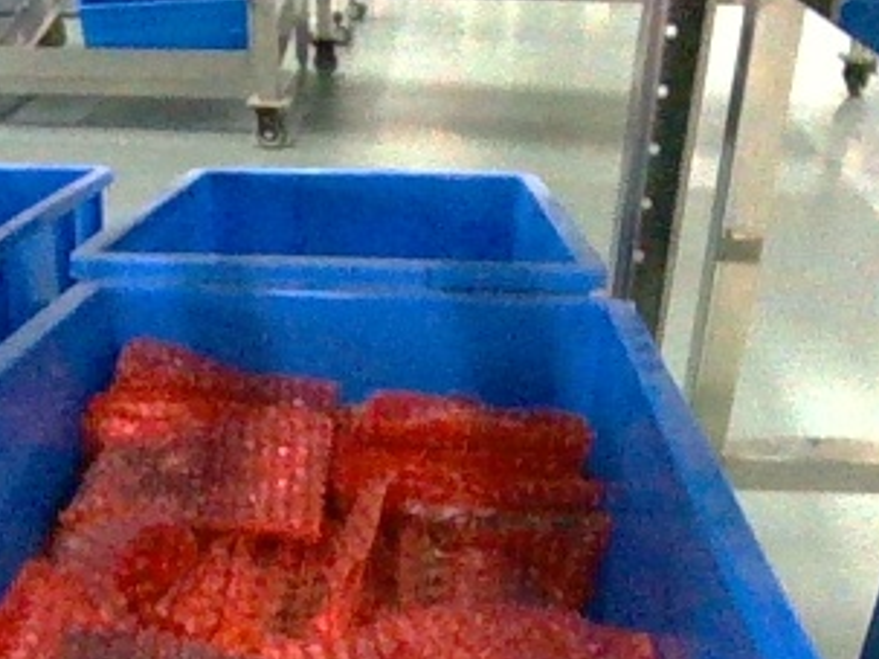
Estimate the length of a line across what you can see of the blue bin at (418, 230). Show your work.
Real size ≈ 34.6 cm
Opposite edges: (126, 227), (579, 233)
Apparent size = sqrt((579 - 126)^2 + (233 - 227)^2) = 453 px
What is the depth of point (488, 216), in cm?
117.7
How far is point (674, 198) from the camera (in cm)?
99.0
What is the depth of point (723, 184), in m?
0.984
